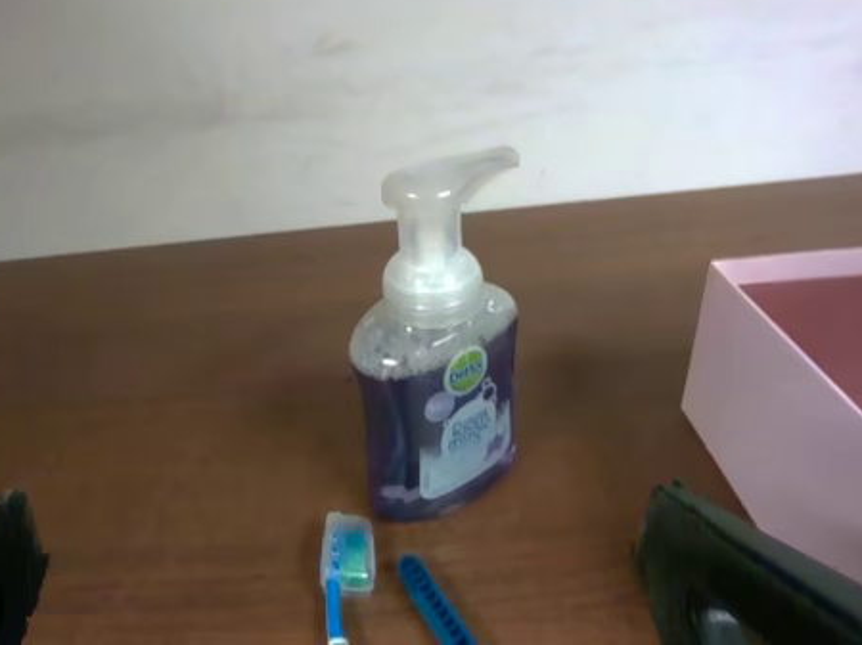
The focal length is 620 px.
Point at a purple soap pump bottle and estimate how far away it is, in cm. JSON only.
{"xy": [433, 335], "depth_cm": 25.4}
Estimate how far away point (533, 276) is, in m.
0.496
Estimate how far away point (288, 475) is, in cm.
34.1
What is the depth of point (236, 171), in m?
0.612
